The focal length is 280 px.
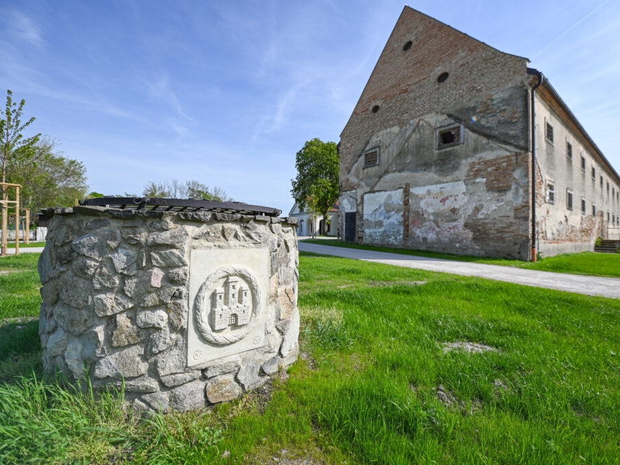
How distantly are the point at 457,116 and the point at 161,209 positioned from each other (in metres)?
14.0

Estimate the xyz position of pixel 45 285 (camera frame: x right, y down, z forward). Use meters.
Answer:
(-1.94, 0.39, 2.14)

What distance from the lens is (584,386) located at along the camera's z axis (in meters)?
2.24

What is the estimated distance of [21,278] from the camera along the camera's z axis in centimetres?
625

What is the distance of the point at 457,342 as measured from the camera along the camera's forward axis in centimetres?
329

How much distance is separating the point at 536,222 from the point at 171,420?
13248 millimetres

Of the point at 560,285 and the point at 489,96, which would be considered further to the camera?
the point at 489,96

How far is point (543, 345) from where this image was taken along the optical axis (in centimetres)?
302

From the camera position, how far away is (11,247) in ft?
56.2

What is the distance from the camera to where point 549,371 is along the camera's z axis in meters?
2.47

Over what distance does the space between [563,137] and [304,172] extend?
23.0m

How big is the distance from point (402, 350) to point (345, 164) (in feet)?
54.0

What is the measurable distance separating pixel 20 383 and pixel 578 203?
21.7 metres

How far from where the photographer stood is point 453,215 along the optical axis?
40.5ft

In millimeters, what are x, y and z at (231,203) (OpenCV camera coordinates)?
(-636, -234, 2295)

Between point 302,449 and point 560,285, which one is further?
point 560,285

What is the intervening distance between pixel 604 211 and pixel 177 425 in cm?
3029

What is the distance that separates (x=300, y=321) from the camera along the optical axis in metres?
3.81

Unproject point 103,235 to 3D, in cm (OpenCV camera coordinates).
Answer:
(-138, 2, 193)

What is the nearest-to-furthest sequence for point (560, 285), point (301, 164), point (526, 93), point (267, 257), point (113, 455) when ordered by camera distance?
point (113, 455), point (267, 257), point (560, 285), point (526, 93), point (301, 164)

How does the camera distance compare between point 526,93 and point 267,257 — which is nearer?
point 267,257

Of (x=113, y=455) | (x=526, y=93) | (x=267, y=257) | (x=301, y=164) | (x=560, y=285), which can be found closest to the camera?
(x=113, y=455)

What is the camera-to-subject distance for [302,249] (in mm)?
14381
